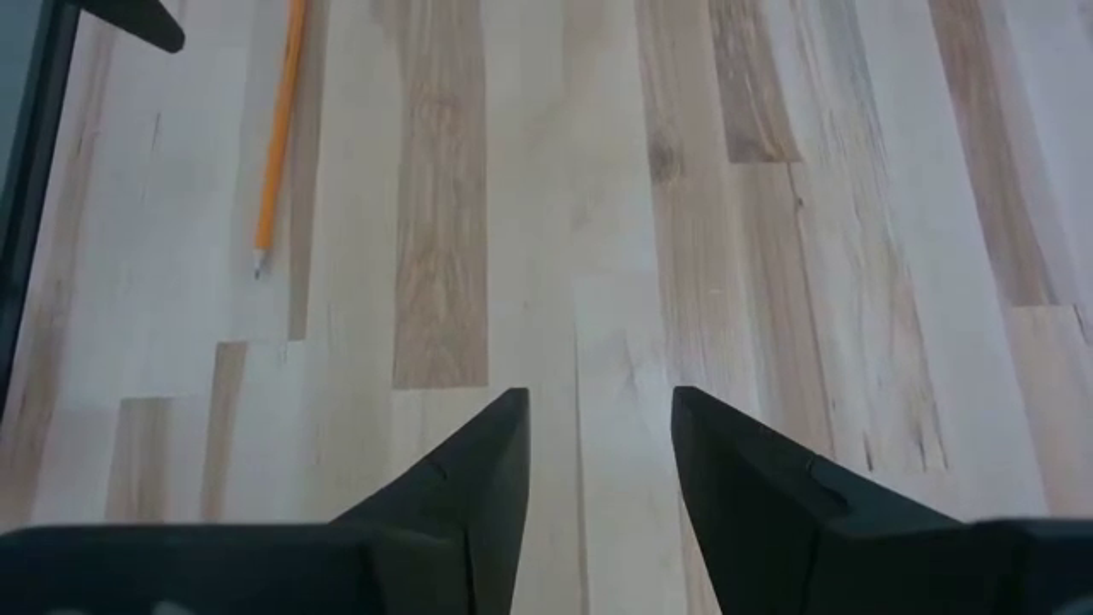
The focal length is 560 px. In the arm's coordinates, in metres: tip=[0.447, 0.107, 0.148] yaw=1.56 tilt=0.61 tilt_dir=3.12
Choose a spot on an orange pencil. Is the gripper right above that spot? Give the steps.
Orange pencil: at (279, 139)
Spot straight below the gripper: (567, 433)
Error right in the image ≈ -0.156 m
Error up in the image ≈ 0.152 m
Image right, in the arm's axes = (cos(yaw), sin(yaw)) = (cos(1.56), sin(1.56)) = (0.011, 1.000)
Image up, in the arm's axes = (-sin(yaw), cos(yaw)) = (-1.000, 0.011)
Move = error right × image right + error up × image up = -0.156 × (0.011, 1.000) + 0.152 × (-1.000, 0.011) = (-0.154, -0.154) m
Goal = tip + move = (0.447, 0.107) + (-0.154, -0.154) = (0.293, -0.047) m
Distance to move = √((-0.154)² + (-0.154)²) = 0.218 m
Lined up (within 0.02 m)? 0.218 ≥ 0.02, so no
